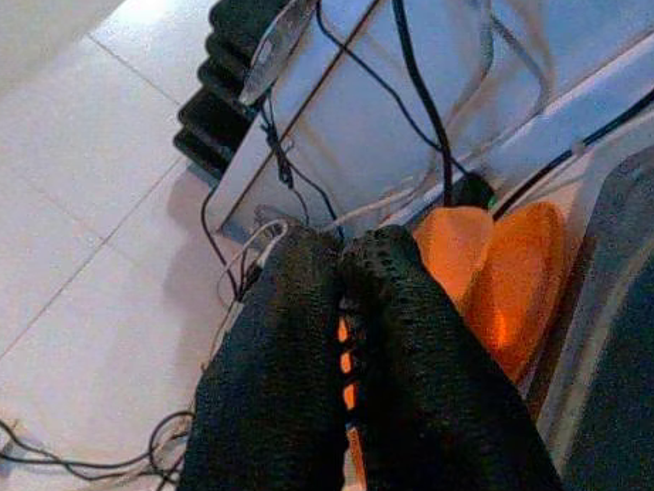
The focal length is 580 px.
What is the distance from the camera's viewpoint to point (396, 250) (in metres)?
0.09

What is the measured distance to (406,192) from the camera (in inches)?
23.52

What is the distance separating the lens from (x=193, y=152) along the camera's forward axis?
0.88 metres

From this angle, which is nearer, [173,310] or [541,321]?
[541,321]

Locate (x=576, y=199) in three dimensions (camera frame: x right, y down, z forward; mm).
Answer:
(172, -32, 401)

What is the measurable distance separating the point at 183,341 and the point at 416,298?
33.37 inches

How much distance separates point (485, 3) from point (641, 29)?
0.11 m

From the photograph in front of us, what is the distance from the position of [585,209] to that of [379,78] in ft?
0.65

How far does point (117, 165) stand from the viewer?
3.007ft

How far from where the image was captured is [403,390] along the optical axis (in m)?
0.07

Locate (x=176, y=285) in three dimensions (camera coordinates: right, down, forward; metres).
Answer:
(-0.240, 0.064, 0.898)

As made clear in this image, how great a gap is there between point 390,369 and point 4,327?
2.826 ft

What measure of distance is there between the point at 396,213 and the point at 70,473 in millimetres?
561

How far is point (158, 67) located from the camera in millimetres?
997

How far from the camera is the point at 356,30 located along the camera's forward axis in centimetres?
45.9

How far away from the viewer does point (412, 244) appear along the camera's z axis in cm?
9.3

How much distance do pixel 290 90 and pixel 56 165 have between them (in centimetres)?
51.7

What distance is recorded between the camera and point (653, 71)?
14.89 inches

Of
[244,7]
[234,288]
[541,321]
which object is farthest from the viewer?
[234,288]

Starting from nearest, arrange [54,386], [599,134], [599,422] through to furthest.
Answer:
[599,422]
[599,134]
[54,386]

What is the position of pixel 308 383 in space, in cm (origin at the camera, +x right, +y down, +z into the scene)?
(-0.2, 1.5, 6.3)

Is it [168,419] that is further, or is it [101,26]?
[101,26]

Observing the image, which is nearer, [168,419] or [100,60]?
[168,419]
